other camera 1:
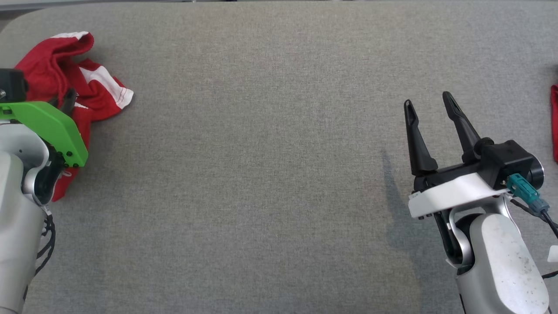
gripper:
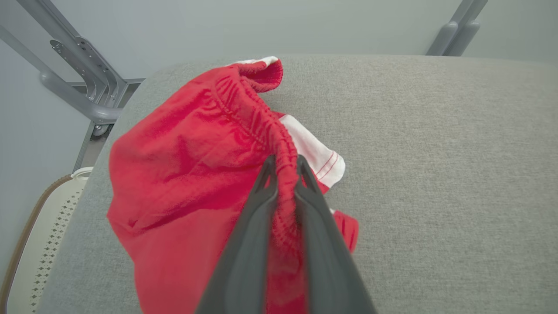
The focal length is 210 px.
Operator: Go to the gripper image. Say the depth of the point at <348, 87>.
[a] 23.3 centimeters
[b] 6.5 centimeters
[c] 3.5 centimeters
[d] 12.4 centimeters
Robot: a
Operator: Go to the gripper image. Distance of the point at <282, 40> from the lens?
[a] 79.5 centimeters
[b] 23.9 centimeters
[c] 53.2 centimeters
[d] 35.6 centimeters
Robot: c
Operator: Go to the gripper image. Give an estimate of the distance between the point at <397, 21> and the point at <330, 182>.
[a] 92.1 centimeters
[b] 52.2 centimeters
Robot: b
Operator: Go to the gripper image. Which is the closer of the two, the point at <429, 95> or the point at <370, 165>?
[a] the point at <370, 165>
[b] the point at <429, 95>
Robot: a
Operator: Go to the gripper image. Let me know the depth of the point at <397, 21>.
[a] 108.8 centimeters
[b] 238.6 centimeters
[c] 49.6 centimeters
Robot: c
